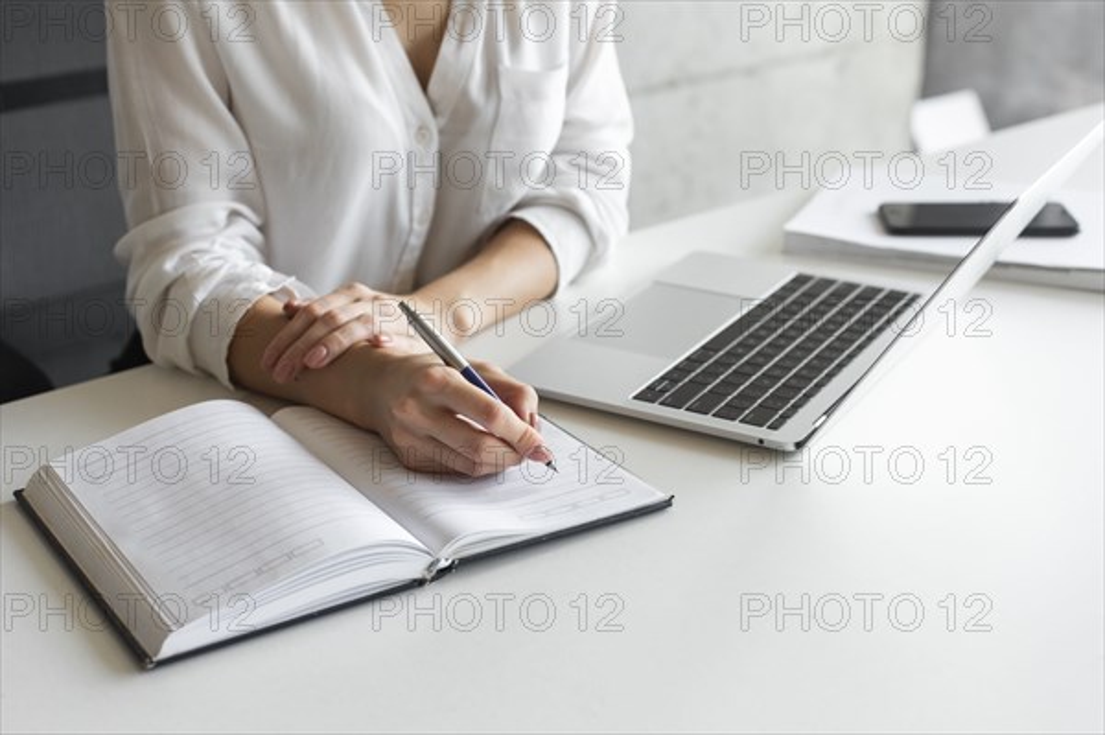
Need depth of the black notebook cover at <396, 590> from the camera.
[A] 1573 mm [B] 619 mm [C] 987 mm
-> C
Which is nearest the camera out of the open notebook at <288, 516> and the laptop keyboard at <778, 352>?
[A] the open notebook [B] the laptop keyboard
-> A
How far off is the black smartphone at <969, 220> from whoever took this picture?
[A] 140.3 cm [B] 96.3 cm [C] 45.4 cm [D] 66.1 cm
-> A
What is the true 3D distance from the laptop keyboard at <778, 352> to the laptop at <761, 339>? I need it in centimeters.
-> 2.3 cm
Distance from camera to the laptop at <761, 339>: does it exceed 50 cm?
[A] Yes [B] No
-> A
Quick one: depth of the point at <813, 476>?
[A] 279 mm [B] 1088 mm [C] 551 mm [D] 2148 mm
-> B
